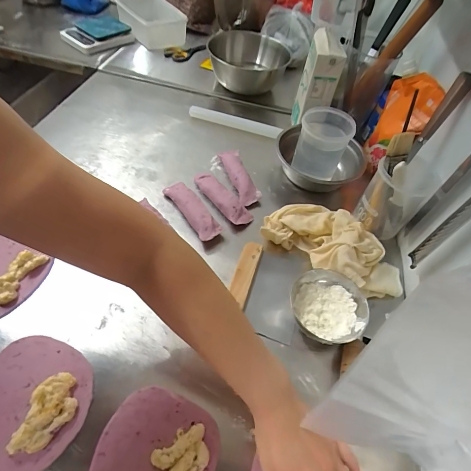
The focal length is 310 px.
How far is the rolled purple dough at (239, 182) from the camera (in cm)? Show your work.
Edges: (227, 152), (253, 204)
True span ≈ 12.0 cm
Apparent span = sqrt((253 - 227)^2 + (204 - 152)^2) = 58 px
Depth = focal length * true span / apparent span = 310 * 12.0 / 58 = 64.1 cm
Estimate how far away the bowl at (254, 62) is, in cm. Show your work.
Edges: (210, 60), (291, 60)
True span ≈ 21.4 cm
Apparent span = 291 - 210 = 81 px
Depth = focal length * true span / apparent span = 310 * 21.4 / 81 = 81.9 cm
